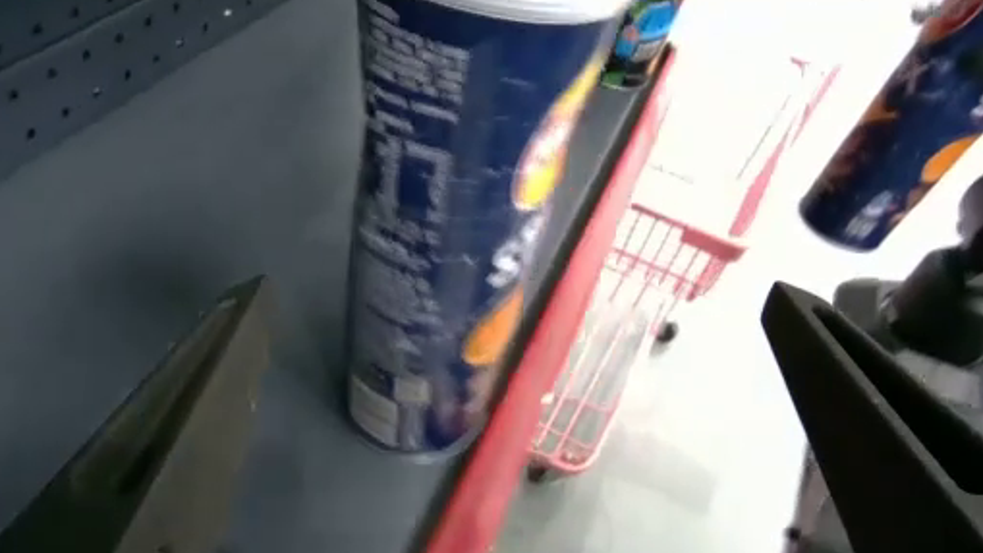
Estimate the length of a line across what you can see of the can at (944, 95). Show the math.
True size ≈ 6.5 cm
Edge pixels: (906, 57), (982, 132)
Apparent size = √((982 − 906)² + (132 − 57)²) = 107 px
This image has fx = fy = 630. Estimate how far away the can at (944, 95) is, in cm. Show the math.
Distance from the camera = focal length × true size ÷ apparent size = 630 × 6.5 ÷ 107 = 38.3 cm
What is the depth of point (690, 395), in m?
1.595
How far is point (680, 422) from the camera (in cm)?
153.0
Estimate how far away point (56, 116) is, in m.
0.365
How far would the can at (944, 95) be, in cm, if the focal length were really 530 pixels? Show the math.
Distance from the camera = focal length × true size ÷ apparent size = 530 × 6.5 ÷ 107 = 32.2 cm
